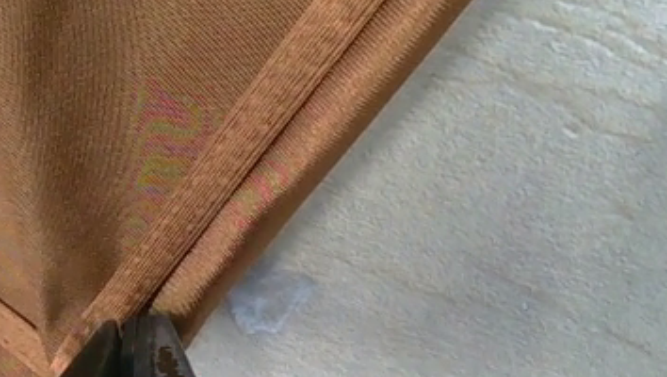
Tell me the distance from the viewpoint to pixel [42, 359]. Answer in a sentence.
That's 15.8 cm.
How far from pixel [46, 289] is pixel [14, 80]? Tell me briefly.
Approximately 4.1 cm.
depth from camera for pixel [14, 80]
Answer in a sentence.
That's 13.2 cm.
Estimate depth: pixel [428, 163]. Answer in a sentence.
I'd say 13.7 cm.
